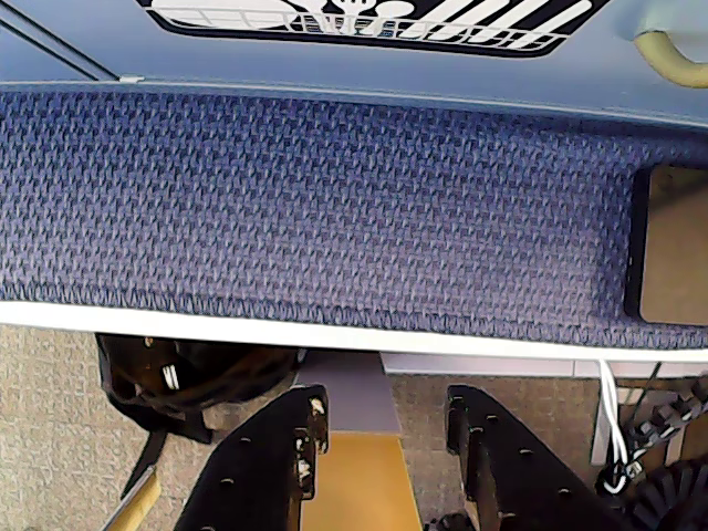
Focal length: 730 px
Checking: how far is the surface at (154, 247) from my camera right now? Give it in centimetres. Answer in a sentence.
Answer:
From the lens, the surface at (154, 247) is about 27.2 centimeters away.
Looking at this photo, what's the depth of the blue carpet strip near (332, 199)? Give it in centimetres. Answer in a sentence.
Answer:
The estimated depth of the blue carpet strip near (332, 199) from the camera is 27.3 centimeters.
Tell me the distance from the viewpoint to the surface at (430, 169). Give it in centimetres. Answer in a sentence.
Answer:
The surface at (430, 169) has a depth from the camera of 27.3 centimeters.
